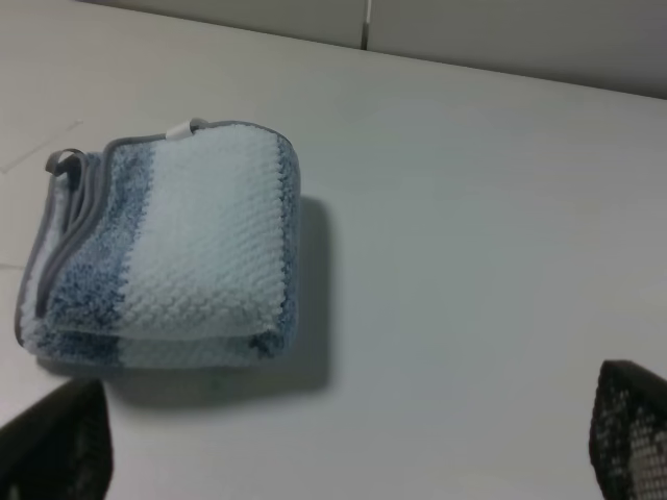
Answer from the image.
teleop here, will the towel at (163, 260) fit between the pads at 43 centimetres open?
yes
